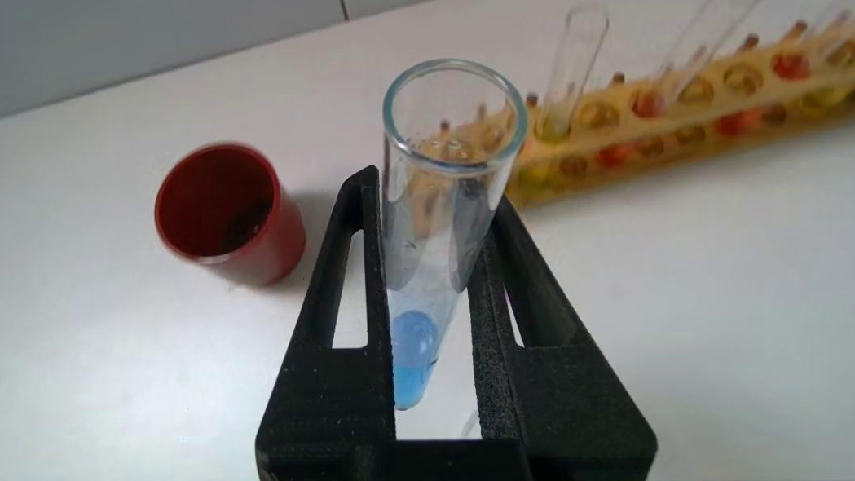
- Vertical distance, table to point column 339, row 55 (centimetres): 0
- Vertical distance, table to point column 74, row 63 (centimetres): 4
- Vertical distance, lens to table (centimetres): 38
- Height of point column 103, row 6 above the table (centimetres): 9
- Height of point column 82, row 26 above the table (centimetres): 8
